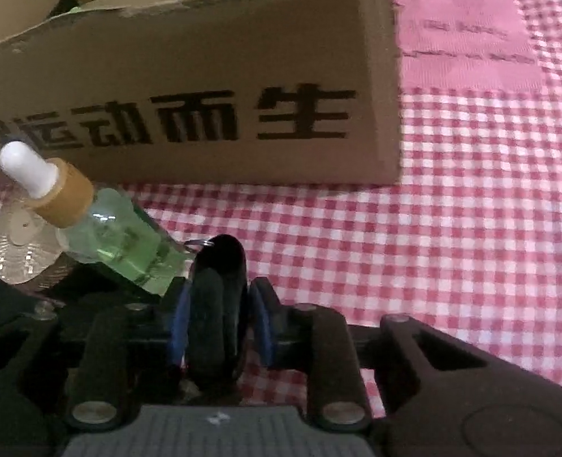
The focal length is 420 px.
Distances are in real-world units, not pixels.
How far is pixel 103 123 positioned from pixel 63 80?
0.099ft

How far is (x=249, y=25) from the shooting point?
107mm

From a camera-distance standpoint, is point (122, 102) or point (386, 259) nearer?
point (122, 102)

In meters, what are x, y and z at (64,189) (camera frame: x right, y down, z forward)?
(-0.069, -0.012, 0.124)

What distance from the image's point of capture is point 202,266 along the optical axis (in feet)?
0.508

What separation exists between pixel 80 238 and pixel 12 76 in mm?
73

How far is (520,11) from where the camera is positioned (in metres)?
0.209

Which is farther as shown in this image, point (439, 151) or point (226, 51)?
point (439, 151)

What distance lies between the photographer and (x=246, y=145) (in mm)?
169

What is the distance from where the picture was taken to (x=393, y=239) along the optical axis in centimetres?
17.6

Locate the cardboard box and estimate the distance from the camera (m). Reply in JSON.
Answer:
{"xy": [213, 81], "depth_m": 0.132}

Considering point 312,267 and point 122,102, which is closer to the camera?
point 122,102

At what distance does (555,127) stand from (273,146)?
143 mm

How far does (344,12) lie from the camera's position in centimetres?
9.8

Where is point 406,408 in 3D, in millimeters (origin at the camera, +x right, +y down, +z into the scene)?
(20, 28, 61)

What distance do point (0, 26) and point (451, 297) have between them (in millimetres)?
385

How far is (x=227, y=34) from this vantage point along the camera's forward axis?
11.1 centimetres

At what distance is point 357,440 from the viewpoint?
0.055 meters
